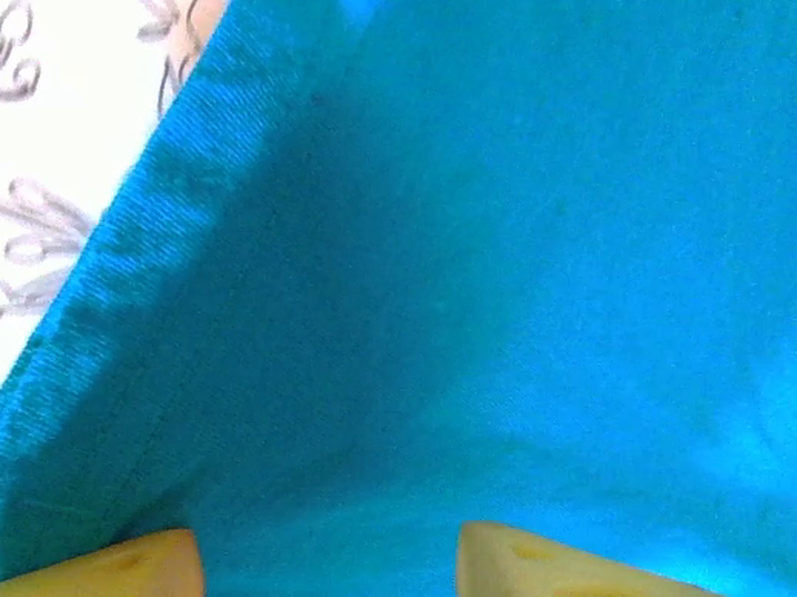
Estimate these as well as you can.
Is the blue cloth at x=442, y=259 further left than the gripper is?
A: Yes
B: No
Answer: B: No
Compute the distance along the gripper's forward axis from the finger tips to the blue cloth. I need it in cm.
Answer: 3.0cm
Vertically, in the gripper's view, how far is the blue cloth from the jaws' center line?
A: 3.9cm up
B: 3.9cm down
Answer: A: 3.9cm up
